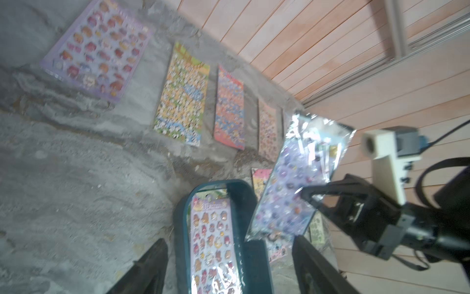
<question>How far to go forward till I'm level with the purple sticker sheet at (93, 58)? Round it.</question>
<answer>0.24 m</answer>
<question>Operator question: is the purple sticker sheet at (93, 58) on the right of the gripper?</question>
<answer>no</answer>
